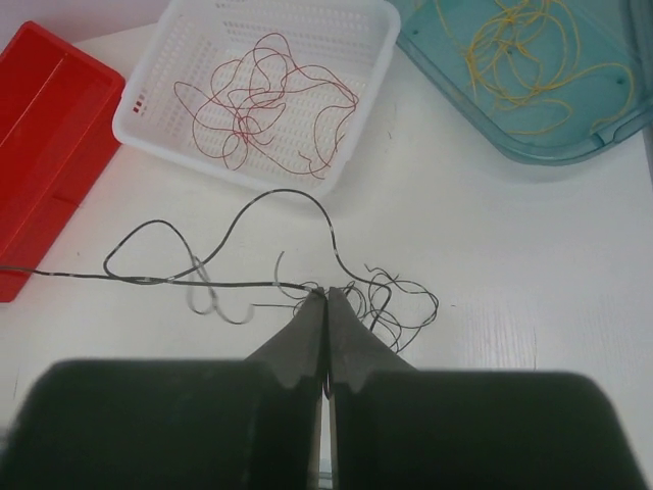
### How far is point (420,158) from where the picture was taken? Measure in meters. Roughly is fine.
about 0.53 m

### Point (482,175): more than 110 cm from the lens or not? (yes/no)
no

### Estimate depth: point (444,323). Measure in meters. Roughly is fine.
about 0.47 m

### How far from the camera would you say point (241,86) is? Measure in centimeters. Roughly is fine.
about 62 cm

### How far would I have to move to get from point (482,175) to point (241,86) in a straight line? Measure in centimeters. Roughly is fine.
about 39 cm

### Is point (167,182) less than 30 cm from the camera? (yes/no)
no

